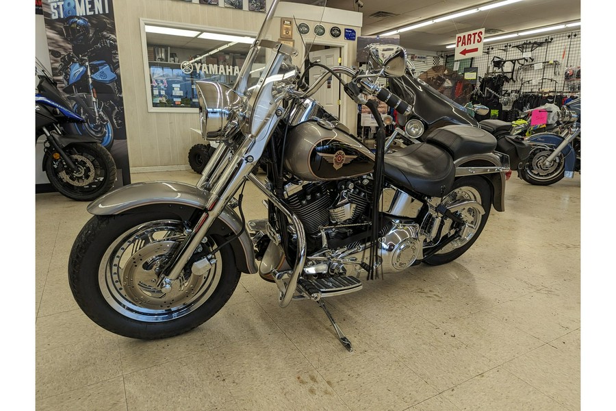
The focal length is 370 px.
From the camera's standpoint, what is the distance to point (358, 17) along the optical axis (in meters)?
7.18

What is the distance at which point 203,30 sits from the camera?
19.2 ft

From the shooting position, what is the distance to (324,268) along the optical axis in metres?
1.72

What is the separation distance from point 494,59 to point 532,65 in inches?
38.1

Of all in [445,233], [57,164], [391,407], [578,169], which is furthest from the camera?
[578,169]

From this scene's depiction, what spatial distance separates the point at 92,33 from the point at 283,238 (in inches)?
154

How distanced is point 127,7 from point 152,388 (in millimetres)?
5648

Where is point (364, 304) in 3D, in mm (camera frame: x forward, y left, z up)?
(2006, -306, -536)

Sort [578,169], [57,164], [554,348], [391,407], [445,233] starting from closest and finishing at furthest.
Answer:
1. [391,407]
2. [554,348]
3. [445,233]
4. [57,164]
5. [578,169]

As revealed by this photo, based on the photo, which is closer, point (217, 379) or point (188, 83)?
point (217, 379)

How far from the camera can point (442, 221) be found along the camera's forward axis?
217 centimetres

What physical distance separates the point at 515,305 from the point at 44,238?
3236mm

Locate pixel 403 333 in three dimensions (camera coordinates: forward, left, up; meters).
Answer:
(1.75, -0.45, -0.60)

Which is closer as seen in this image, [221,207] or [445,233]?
[221,207]

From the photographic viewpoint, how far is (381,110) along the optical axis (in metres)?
7.26

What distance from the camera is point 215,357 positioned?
1.55 metres

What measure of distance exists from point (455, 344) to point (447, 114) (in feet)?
8.18

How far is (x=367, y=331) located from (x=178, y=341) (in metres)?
0.87

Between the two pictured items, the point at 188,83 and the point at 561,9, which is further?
the point at 561,9

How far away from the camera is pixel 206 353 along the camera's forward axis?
1577mm

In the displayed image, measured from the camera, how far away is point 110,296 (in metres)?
1.51

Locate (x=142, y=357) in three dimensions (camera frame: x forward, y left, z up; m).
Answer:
(1.54, 0.69, -0.63)

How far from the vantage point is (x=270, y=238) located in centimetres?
176
